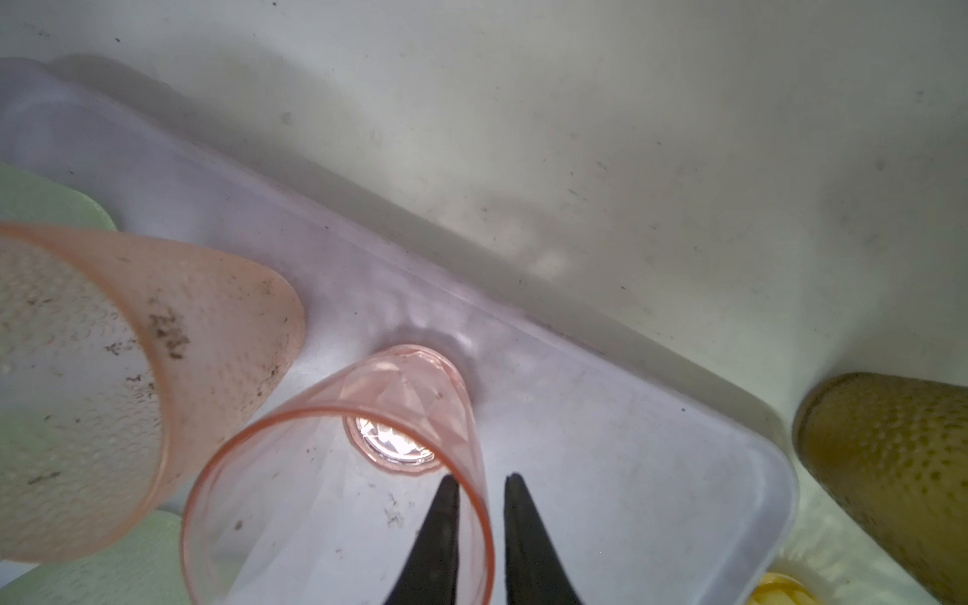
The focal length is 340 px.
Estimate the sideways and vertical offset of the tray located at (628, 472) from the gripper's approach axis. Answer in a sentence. Move the gripper 7.0 centimeters to the right and 5.2 centimeters down.
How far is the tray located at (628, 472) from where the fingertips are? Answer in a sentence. Distance from the claw tips to the tray located at (628, 472) is estimated at 9.8 centimeters.
